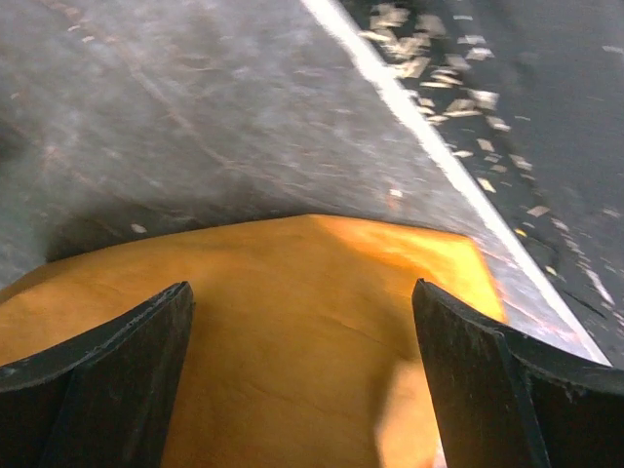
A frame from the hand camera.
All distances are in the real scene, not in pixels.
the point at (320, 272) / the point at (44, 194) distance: 15.5 cm
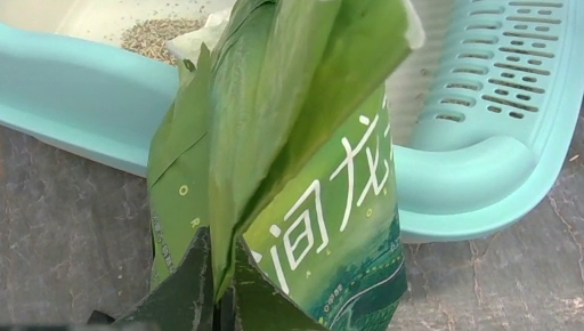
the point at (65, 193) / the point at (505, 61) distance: 35.9 cm
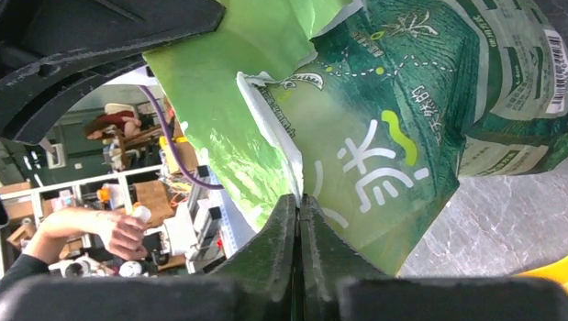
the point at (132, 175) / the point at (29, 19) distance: 413.6 cm
